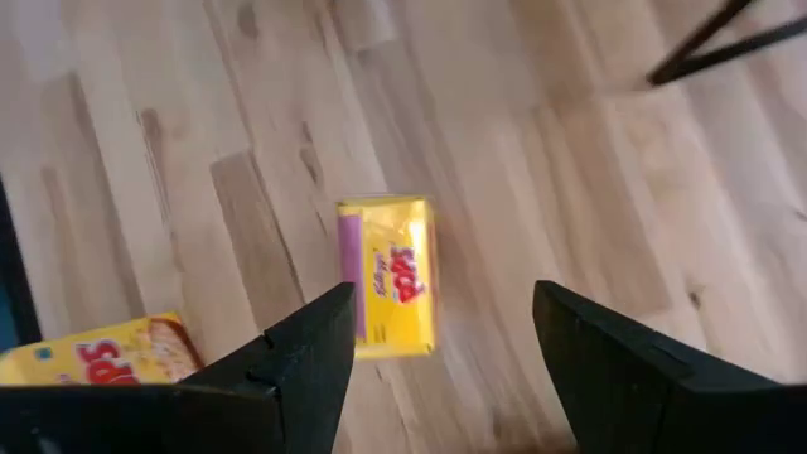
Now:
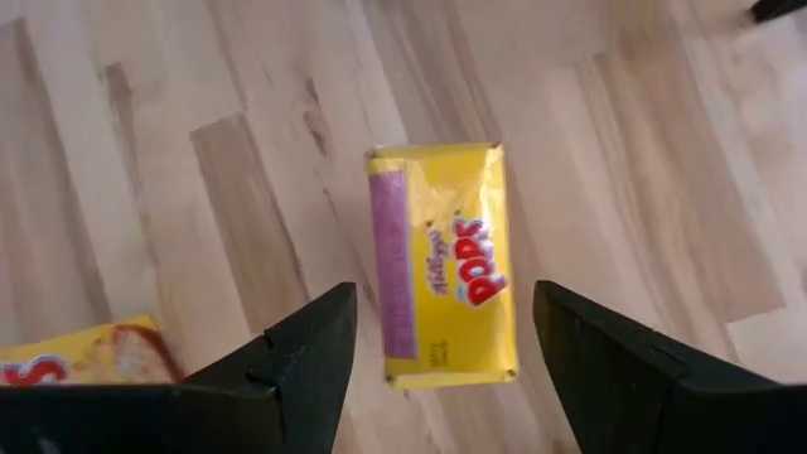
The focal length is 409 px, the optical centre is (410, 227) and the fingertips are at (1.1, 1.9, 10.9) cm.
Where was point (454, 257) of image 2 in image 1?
[390, 271]
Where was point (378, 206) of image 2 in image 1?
[342, 237]
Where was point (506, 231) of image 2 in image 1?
[427, 254]
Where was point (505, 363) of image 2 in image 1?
[424, 342]
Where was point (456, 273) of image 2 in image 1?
[391, 282]
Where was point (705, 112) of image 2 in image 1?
[614, 155]
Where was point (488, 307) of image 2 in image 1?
[412, 304]
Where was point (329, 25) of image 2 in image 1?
[321, 81]
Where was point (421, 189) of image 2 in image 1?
[370, 227]
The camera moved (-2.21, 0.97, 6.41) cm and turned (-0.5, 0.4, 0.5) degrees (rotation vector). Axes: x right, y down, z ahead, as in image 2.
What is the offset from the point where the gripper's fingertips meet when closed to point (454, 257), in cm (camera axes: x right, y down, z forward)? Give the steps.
In image 1: (390, 271)
Lens distortion: small
With the camera's turn undone = (390, 271) rotated by (0.5, -0.4, -0.5) degrees = (388, 268)
Disparity in x = 388 - 454 = -66 px
Pixels from centre = 388 - 410 = -22 px
Depth = (focal length · move right - pixels from centre · move ahead) / disparity = (409 · (-2.21) - (-22) · 6.41) / (-66) = (-903.89 - (-141.02)) / (-66) = -762.87 / (-66) = 11.6 cm
Right of the camera = (x - centre x) · depth / focal length = (454 - 410) · 11.6 / 409 = 1.2 cm
Down from the camera = (y - centre y) · depth / focal length = (257 - 227) · 11.6 / 409 = 0.9 cm
Offset = (right, down, depth) - fingertips = (1.2, 0.9, 11.6) - (1.1, 1.9, 10.9) = (0.1, -1.0, 0.7) cm
Between the fingers? maybe
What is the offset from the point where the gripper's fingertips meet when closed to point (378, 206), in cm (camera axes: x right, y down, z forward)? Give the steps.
In image 1: (342, 237)
Lens distortion: small
With the camera's turn undone = (342, 237) rotated by (0.5, -0.4, -0.5) degrees = (339, 234)
Disparity in x = 339 - 378 = -39 px
Pixels from centre = 339 - 410 = -71 px
Depth = (focal length · move right - pixels from centre · move ahead) / disparity = (409 · (-2.21) - (-71) · 6.41) / (-39) = (-903.89 - (-455.11)) / (-39) = -448.78 / (-39) = 11.5 cm
Right of the camera = (x - centre x) · depth / focal length = (378 - 410) · 11.5 / 409 = -0.9 cm
Down from the camera = (y - centre y) · depth / focal length = (206 - 227) · 11.5 / 409 = -0.6 cm
Offset = (right, down, depth) - fingertips = (-0.9, -0.6, 11.5) - (1.1, 1.9, 10.9) = (-2.0, -2.5, 0.6) cm
Between the fingers? no
